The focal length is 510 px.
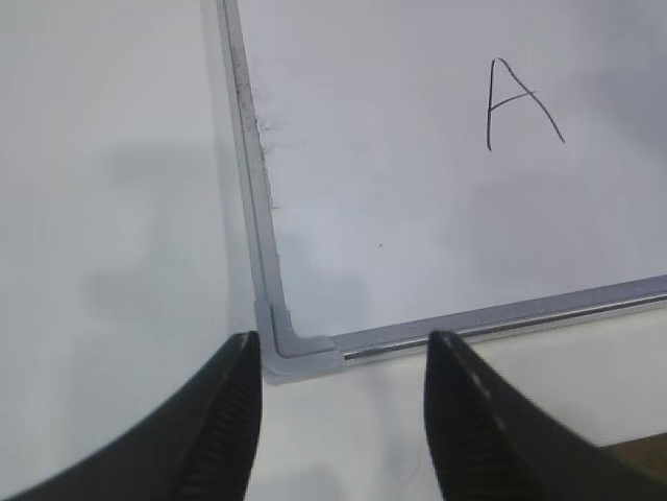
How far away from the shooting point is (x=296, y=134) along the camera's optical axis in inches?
15.43

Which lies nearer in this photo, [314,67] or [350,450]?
[350,450]

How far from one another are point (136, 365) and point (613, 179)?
0.348 meters

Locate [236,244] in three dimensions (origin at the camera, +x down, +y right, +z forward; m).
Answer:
(0.008, -0.067, 0.354)

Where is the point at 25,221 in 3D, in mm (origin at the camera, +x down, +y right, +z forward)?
(-8, -216, 363)

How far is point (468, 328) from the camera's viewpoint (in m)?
0.315

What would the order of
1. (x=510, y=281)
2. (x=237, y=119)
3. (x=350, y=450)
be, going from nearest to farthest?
(x=350, y=450) < (x=510, y=281) < (x=237, y=119)

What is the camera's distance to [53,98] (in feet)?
1.365

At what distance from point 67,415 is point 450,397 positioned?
11.00 inches

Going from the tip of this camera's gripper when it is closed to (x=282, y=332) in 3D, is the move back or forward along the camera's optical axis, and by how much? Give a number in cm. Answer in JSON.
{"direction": "forward", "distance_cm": 19.5}

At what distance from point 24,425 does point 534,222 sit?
34.2cm

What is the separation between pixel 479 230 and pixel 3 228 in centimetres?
33.0

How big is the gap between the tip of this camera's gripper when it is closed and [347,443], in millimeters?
192

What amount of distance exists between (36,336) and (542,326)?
1.034 ft

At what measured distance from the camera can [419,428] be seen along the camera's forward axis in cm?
29.7

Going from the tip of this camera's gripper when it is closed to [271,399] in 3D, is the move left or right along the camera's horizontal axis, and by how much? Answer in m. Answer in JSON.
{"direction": "left", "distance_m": 0.039}

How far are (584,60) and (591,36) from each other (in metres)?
0.031

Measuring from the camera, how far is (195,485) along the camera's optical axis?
69mm

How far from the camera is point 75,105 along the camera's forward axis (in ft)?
1.354

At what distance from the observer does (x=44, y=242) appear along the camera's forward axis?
35.5cm

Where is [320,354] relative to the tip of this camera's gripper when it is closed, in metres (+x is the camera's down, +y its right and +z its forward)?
(0.036, -0.010, 0.183)

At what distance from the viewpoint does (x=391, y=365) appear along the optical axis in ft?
1.027

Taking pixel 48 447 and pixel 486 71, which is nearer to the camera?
pixel 48 447

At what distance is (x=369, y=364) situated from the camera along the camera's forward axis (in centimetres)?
31.2

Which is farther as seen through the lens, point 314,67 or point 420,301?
point 314,67

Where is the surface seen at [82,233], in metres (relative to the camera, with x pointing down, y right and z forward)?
(0.000, -0.174, 0.359)

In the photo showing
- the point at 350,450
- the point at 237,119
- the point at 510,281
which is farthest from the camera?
the point at 237,119
